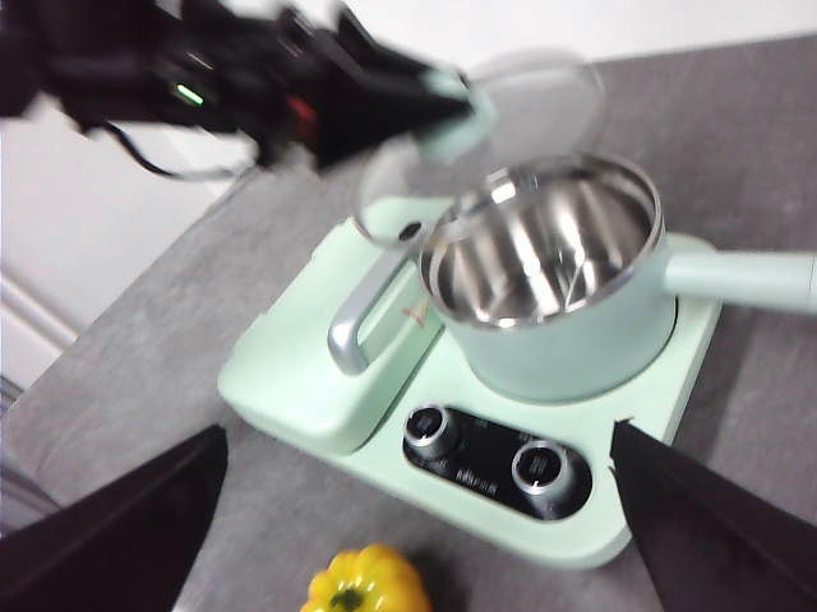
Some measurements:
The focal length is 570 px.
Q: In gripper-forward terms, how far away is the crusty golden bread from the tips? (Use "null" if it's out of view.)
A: null
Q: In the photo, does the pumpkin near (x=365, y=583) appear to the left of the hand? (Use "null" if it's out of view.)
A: Yes.
